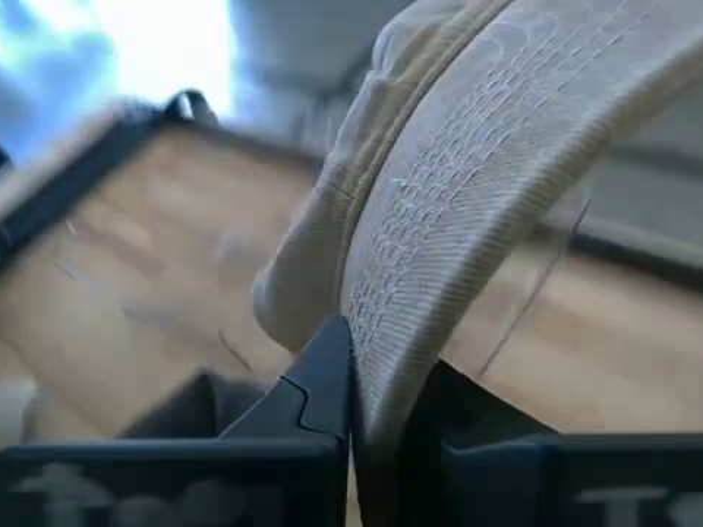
### How far from the camera would you say the spot at pixel (435, 47) is?
A) 258 mm
B) 118 mm
B

### Verify: the spot at pixel (175, 341) has smaller depth from the camera than the spot at pixel (328, 466).
A) No
B) Yes
A

### How far does the spot at pixel (643, 81) lie from the point of view of this shot?
A) 108 mm
B) 69 mm
B

### How much extra distance from the camera does the spot at pixel (513, 66) have compared with the spot at pixel (656, 491)?
A) 106 mm
B) 29 mm
C) 55 mm
D) 15 mm
C

### From where this photo was taken, how far away is the spot at pixel (129, 113)?
A) 695 mm
B) 390 mm
A

